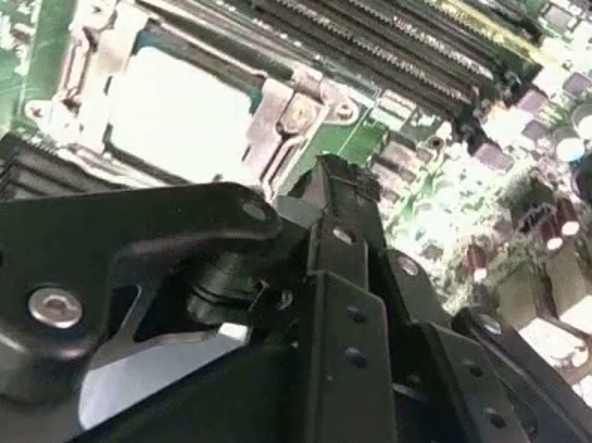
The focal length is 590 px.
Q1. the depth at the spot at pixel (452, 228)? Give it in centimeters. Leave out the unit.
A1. 21.9

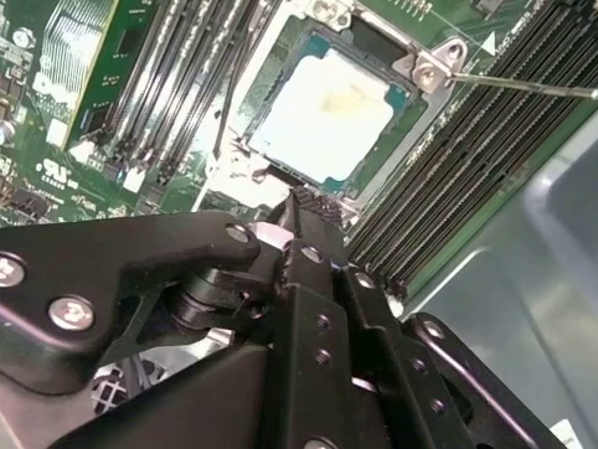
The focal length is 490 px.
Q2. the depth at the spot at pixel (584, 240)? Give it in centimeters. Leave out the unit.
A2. 18.3

